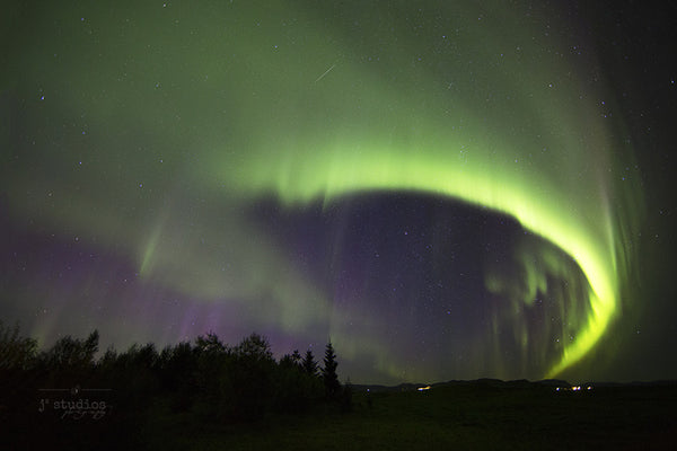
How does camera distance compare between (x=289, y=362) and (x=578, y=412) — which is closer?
(x=578, y=412)

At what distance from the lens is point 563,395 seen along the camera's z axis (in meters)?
37.5

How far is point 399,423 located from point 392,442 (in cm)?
662

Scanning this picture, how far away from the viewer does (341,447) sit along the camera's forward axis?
44.9 feet

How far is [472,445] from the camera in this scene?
13.9m

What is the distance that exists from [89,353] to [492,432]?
18525 millimetres

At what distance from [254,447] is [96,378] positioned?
776 cm

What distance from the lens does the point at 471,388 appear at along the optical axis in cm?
5522

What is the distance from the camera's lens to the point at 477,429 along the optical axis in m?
18.4

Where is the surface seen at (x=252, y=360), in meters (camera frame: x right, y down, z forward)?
(-5.47, 8.54, 20.84)

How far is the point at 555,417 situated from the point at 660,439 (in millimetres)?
8580

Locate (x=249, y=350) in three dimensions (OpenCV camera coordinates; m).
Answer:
(-5.73, 8.06, 21.28)

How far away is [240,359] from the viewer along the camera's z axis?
2080 cm

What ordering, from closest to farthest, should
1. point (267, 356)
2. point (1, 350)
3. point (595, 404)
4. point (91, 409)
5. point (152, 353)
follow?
point (1, 350), point (91, 409), point (267, 356), point (595, 404), point (152, 353)

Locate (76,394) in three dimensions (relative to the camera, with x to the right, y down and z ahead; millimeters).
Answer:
(-5909, 3800, 7414)

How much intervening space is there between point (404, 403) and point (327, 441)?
83.7 ft

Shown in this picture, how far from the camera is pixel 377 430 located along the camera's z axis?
17.9 m

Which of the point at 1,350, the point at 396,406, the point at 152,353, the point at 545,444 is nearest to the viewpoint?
the point at 1,350

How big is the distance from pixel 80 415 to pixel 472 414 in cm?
2620

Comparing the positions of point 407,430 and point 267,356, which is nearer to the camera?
point 407,430

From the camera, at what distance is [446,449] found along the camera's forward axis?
13.2 meters

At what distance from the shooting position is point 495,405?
3119 centimetres

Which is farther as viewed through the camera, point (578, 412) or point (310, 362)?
point (310, 362)
